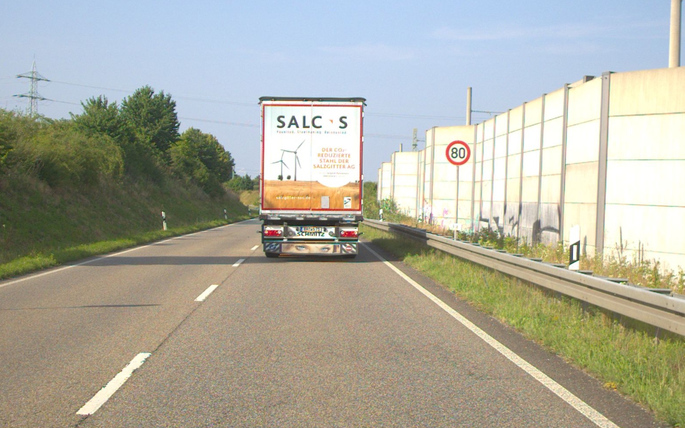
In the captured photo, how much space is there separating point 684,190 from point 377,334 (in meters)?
17.1

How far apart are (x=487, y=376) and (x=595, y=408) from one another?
212 centimetres

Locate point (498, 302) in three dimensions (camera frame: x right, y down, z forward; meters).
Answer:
(2.21, 1.25, 21.30)

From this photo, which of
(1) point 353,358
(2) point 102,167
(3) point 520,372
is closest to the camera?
(3) point 520,372

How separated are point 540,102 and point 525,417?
168 ft

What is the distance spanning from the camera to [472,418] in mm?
10666

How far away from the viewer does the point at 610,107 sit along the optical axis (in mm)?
36119

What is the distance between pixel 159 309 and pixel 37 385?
26.9 ft

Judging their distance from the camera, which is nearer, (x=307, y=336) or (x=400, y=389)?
(x=400, y=389)

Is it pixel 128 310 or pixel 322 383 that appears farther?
pixel 128 310

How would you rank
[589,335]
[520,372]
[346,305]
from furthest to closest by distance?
[346,305] → [589,335] → [520,372]

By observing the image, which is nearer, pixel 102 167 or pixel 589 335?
pixel 589 335

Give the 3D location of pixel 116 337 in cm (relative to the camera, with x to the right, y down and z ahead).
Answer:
(-250, 135, 1657)

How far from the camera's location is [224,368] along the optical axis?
13696mm

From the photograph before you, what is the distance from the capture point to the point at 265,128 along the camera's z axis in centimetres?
3598

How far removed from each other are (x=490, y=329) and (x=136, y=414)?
793 cm

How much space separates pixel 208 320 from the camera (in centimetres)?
1891

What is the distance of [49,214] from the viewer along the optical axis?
53408 mm

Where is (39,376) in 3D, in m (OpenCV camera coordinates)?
(-2.59, 1.39, 12.82)

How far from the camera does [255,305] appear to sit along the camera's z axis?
21.7 m

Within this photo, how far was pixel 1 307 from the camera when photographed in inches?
808

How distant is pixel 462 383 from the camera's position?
12695 millimetres

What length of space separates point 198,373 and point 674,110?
2198cm
